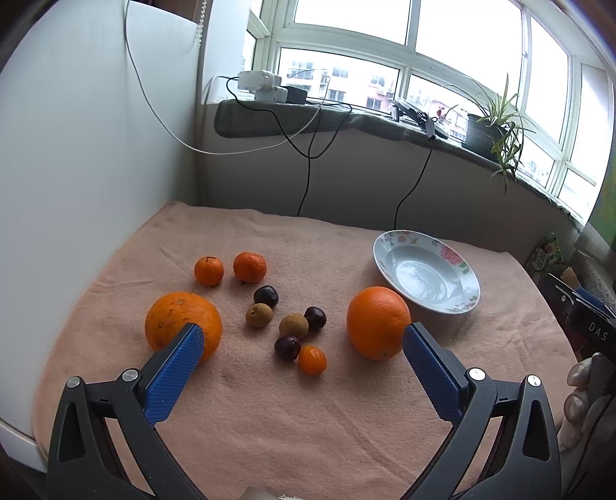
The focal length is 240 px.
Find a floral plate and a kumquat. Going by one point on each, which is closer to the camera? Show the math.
Floral plate: at (464, 292), depth ≈ 28.5 cm
Kumquat: at (312, 360), depth ≈ 19.2 cm
Comparison: 19.2 < 28.5
Answer: kumquat
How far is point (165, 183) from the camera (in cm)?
38.5
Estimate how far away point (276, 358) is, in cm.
20.6
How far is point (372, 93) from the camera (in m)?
1.02
